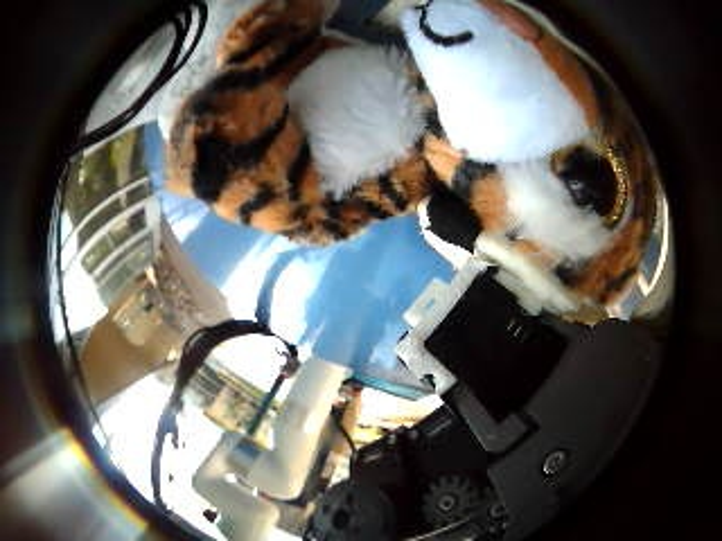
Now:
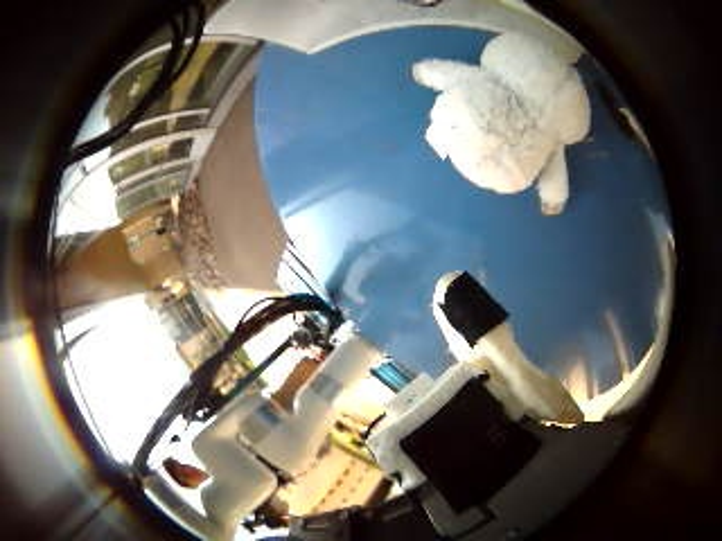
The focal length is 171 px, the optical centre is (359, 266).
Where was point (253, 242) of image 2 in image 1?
hidden
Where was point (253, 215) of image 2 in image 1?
hidden
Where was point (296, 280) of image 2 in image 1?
[243, 314]
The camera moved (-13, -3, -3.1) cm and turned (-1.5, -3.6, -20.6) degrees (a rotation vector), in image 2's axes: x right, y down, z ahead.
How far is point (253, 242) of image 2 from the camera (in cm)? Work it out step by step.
In image 1: hidden, so can't triangulate
Depth ~ 190.8 cm
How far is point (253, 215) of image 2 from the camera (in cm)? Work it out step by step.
In image 1: hidden, so can't triangulate
Depth ~ 167.3 cm
